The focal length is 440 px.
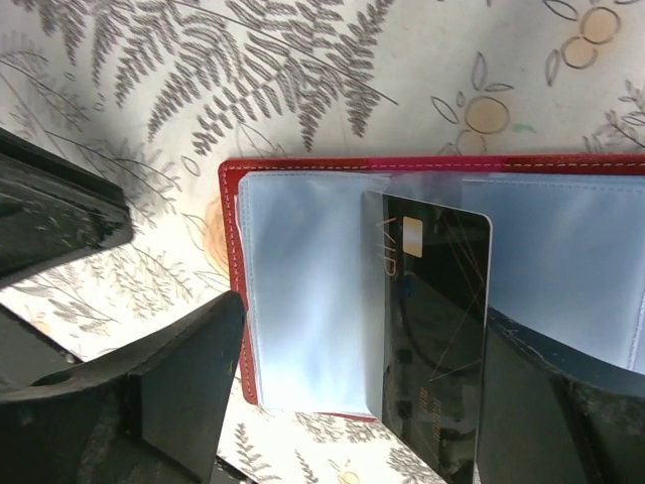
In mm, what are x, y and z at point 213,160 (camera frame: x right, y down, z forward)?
(-41, -31, 169)

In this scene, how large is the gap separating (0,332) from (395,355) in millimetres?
224

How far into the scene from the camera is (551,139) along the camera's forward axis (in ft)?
0.418

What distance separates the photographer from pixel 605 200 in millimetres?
122

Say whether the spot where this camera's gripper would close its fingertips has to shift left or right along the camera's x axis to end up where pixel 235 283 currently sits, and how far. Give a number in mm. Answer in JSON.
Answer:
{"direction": "left", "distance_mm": 43}

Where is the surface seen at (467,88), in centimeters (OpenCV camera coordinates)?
(4.4, -4.7, 13.1)

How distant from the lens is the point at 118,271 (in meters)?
0.203

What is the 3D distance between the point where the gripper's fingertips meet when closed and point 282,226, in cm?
3.5

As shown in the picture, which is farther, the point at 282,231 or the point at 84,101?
the point at 84,101

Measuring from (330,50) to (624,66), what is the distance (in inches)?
3.40

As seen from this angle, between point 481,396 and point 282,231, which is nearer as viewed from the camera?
point 481,396

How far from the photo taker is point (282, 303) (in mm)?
167

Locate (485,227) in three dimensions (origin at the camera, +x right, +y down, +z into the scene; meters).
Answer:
(0.041, -0.004, 0.107)

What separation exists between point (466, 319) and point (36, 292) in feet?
0.700

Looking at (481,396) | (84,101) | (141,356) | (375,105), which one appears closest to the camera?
(141,356)

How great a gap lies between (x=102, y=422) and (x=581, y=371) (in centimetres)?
8.1

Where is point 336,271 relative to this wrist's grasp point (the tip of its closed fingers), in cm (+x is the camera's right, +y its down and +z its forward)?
(-0.3, -0.9, 0.7)

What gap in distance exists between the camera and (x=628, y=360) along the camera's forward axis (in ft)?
0.422

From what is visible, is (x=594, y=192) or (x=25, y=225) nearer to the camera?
(x=594, y=192)

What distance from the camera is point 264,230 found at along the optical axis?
16.1 cm

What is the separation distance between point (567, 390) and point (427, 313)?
0.062 m

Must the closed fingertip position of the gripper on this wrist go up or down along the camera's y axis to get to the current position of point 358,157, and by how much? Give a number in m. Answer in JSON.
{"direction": "up", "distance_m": 0.049}

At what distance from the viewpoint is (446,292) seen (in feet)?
0.398

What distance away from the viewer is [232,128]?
0.162 m

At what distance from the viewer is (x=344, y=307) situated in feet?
0.521

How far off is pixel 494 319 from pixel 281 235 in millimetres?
80

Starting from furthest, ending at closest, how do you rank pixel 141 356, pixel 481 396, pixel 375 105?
pixel 375 105, pixel 481 396, pixel 141 356
